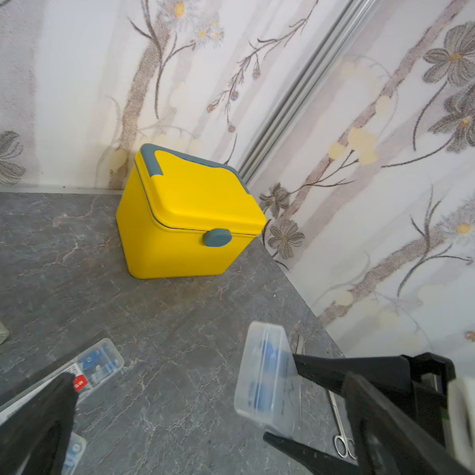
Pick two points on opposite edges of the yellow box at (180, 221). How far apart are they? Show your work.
Physical span ≈ 22.7 cm
Edge pixels: (120, 204), (250, 241)
Span in pixels = sqrt((250 - 120)^2 + (241 - 204)^2) = 135 px
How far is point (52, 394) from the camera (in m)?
0.083
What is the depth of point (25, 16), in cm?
31.6
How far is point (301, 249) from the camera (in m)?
0.702
